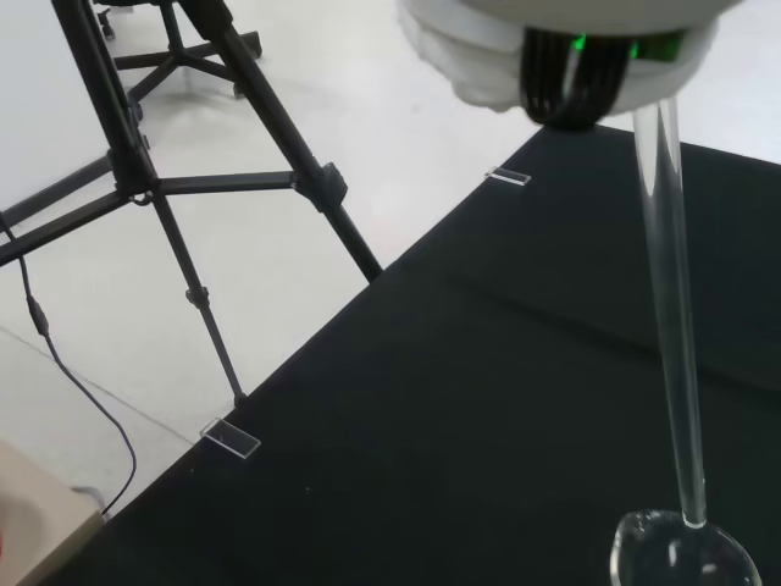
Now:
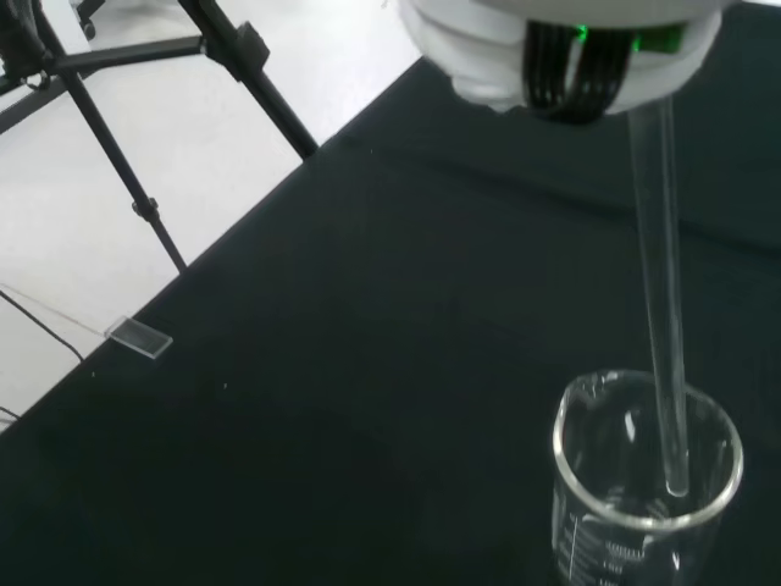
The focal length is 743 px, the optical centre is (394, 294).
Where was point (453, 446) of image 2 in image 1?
[510, 558]
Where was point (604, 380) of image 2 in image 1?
[649, 517]
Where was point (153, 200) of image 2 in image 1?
[205, 289]
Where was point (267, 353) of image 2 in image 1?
[344, 460]
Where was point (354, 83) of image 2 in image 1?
[385, 178]
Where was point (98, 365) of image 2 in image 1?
[195, 461]
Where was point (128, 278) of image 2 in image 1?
[162, 353]
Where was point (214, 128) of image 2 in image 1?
[251, 213]
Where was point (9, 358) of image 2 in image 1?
[42, 424]
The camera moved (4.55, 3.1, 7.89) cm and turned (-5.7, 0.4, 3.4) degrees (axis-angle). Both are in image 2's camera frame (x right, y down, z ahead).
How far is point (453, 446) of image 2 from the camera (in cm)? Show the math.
In image 1: (510, 558)
Lens distortion: small
With the camera's turn undone = (510, 558) rotated by (5.7, -0.4, -3.4) degrees = (514, 470)
Parallax in x = 514 − 453 = 61 px
Pixels from centre = 514 − 394 = 120 px
Depth = (focal length × move right − pixels from centre × move ahead) / parallax = (743 × 4.55 − 120 × 7.89) / 61 = (3380.65 − 946.8) / 61 = 2433.85 / 61 = 39.9 cm
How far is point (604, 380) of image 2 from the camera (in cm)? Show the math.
In image 1: (649, 517)
Lens distortion: small
With the camera's turn undone = (649, 517) rotated by (5.7, -0.4, -3.4) degrees = (648, 423)
Parallax in x = 648 − 604 = 44 px
Pixels from centre = 648 − 394 = 254 px
Depth = (focal length × move right − pixels from centre × move ahead) / parallax = (743 × 4.55 − 254 × 7.89) / 44 = (3380.65 − 2004.06) / 44 = 1376.59 / 44 = 31.3 cm
